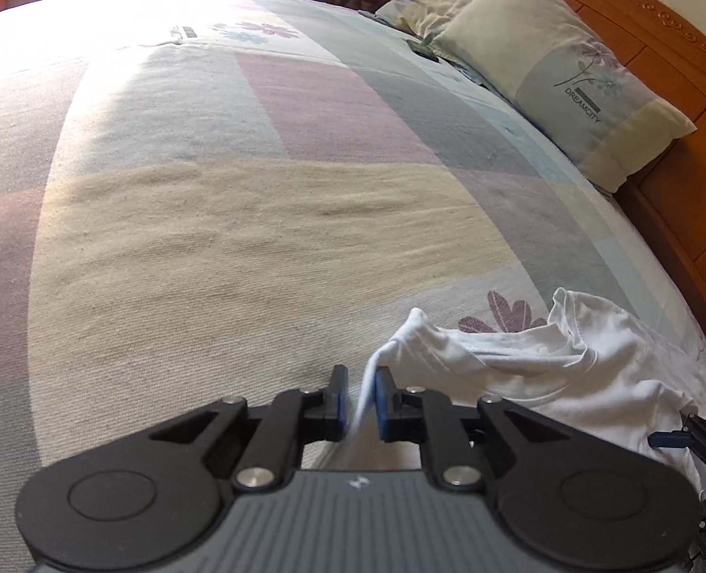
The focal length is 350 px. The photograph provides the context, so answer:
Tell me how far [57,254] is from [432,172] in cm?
30.4

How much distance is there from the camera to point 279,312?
0.167m

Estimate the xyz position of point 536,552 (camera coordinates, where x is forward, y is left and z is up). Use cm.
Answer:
(3.7, -2.9, -4.2)

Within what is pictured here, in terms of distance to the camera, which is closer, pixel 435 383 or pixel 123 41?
pixel 435 383

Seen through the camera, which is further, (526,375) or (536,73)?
(536,73)

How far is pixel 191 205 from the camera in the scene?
0.182 meters

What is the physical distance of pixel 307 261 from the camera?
0.193 m

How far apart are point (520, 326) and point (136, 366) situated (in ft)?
0.784

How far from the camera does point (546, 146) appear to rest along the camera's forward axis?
634 millimetres

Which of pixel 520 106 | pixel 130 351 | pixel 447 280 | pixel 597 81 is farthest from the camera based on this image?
pixel 520 106

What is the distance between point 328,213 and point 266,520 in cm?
19.5

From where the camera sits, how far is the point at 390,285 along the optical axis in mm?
208

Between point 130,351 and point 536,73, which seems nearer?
point 130,351

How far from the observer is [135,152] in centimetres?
18.7

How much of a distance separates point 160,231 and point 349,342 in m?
0.115

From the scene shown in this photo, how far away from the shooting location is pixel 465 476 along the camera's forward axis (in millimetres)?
59

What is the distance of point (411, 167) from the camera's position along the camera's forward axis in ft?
0.999

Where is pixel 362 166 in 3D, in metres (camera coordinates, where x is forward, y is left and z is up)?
(0.273, -0.007, 0.097)

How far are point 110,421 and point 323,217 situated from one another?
16.7 cm

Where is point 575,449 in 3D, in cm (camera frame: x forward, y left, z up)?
(5.8, -4.7, -3.5)

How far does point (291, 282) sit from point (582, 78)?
2.723 feet

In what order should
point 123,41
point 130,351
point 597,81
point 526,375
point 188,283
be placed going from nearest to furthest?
point 130,351
point 188,283
point 526,375
point 123,41
point 597,81

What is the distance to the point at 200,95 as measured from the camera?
25.1 centimetres
